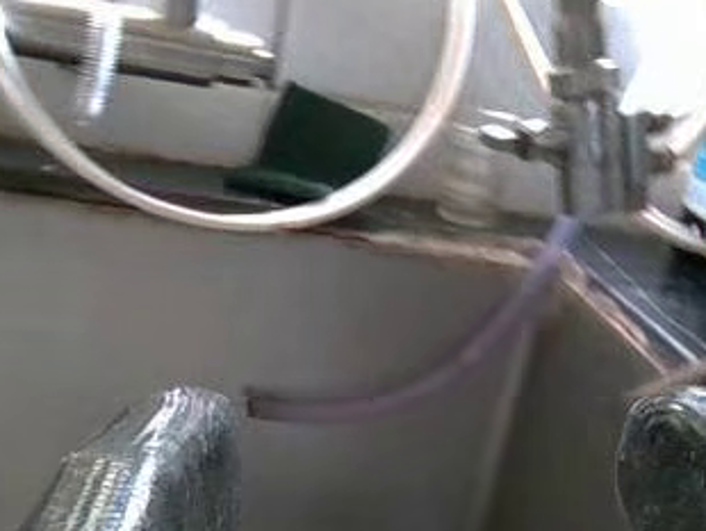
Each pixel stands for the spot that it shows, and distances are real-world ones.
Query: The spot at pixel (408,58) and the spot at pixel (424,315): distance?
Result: approx. 13.6 centimetres
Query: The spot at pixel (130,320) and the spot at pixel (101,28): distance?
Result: approx. 14.1 centimetres
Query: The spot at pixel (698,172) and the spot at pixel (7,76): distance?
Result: approx. 34.2 centimetres
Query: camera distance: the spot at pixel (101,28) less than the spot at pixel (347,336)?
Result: yes
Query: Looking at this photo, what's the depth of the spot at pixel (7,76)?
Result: approx. 40.3 centimetres
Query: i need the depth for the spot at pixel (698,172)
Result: approx. 48.0 centimetres
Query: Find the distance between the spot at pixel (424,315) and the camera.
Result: approx. 47.4 centimetres
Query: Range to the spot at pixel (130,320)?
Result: approx. 45.7 centimetres
